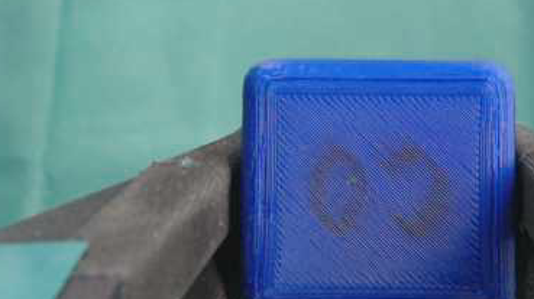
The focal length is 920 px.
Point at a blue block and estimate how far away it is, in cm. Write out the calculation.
Pixel: (376, 182)
Edges: (242, 190), (513, 190)
Apparent span = 513 - 242 = 271 px
Physical span ≈ 4.2 cm
Depth = focal length × physical span / apparent span = 920 × 4.2 / 271 = 14.3 cm
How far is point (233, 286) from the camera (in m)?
0.147
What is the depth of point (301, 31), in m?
0.437
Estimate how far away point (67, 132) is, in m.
0.425
